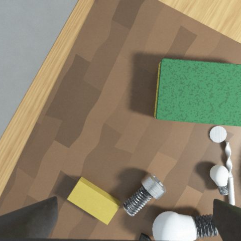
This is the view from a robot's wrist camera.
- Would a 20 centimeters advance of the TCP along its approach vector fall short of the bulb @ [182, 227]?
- No.
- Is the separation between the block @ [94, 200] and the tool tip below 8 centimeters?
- No.
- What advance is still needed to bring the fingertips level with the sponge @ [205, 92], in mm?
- 137 millimeters.
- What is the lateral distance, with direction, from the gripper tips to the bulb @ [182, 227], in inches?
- 2.2 inches right.
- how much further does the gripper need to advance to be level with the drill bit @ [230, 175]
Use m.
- 0.157 meters.
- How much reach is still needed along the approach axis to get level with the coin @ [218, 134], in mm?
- 161 millimeters.
